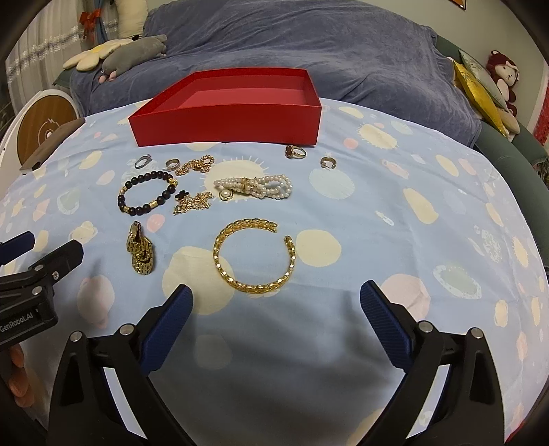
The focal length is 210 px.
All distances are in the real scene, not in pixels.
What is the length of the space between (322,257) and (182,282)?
0.102m

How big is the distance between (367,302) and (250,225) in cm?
10.3

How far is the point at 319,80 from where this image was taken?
0.649m

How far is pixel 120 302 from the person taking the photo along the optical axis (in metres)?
0.115

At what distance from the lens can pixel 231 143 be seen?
0.764 ft

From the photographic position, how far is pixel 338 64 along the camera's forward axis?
0.665 meters

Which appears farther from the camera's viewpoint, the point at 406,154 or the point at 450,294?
the point at 406,154

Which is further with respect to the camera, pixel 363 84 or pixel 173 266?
pixel 363 84

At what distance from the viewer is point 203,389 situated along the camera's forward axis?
0.089 m

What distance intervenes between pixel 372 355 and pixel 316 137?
0.217 meters

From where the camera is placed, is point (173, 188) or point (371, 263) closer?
point (371, 263)

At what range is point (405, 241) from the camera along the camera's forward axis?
0.529 ft

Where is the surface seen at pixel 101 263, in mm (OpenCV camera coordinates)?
(-146, 35, 132)

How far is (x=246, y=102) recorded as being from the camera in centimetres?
32.3

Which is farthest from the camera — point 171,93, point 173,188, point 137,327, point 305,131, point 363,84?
point 363,84

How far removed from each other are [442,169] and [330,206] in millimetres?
229

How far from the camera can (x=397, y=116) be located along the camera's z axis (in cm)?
67.2

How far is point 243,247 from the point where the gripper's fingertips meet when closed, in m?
0.039

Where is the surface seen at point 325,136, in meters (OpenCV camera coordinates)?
(0.067, -0.114, 0.256)

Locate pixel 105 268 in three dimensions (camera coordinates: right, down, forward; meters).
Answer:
(-0.140, 0.037, 0.130)

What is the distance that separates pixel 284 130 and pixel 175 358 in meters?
0.232

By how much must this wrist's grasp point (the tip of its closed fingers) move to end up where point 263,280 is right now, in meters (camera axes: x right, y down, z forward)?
(-0.009, 0.002, 0.008)

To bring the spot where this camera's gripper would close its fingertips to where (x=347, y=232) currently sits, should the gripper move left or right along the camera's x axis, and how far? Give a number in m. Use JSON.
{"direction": "right", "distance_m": 0.059}

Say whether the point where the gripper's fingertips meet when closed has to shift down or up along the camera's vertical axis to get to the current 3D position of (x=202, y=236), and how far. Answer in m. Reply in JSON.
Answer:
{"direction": "up", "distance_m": 0.026}

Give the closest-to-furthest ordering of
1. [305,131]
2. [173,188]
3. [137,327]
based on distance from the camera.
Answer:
1. [137,327]
2. [173,188]
3. [305,131]

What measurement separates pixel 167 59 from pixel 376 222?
122.5cm

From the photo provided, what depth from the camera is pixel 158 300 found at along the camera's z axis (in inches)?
4.79
